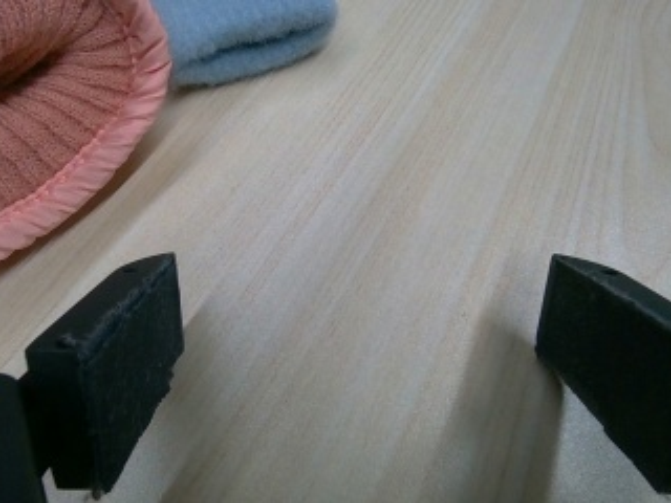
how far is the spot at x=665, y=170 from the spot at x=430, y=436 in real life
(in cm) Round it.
My estimate is 10cm.
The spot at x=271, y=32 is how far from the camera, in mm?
132mm or so.
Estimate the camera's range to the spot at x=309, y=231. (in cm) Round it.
Around 12cm.
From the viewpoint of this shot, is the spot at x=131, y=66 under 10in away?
Yes
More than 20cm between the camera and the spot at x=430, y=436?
No
